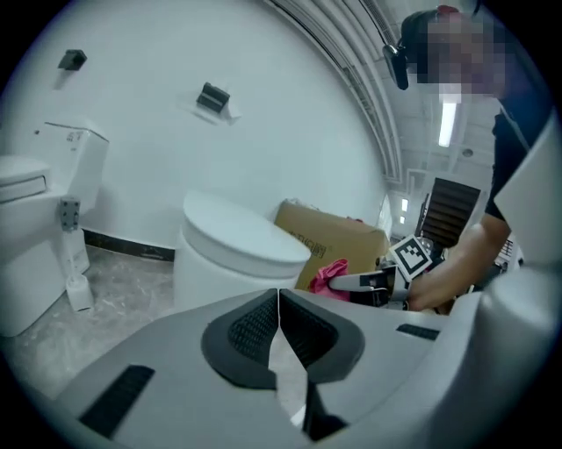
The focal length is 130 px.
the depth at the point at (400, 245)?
The camera sees the point at (400, 245) at a depth of 7.3 in.
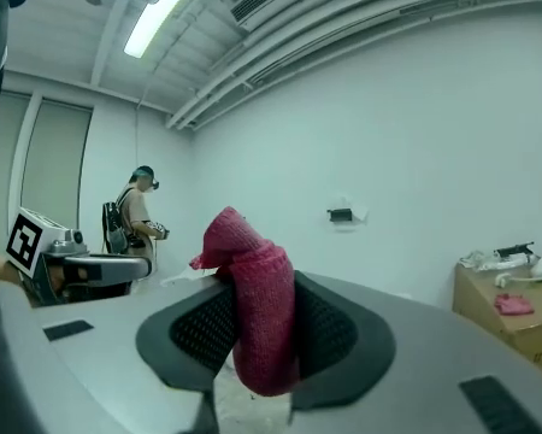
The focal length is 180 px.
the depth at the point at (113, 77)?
The camera sees the point at (113, 77) at a depth of 56.3 in.
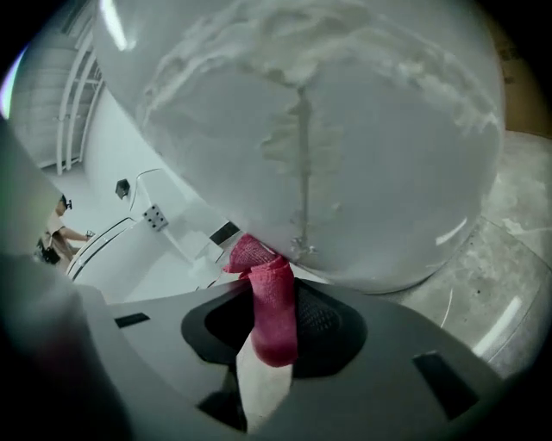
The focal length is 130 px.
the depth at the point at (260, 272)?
The camera sees the point at (260, 272) at a depth of 3.3 in.
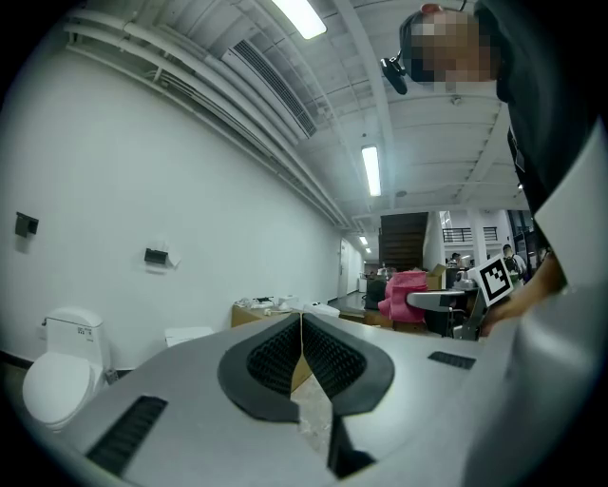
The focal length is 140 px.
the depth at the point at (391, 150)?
The camera sees the point at (391, 150) at a depth of 59.4 in.
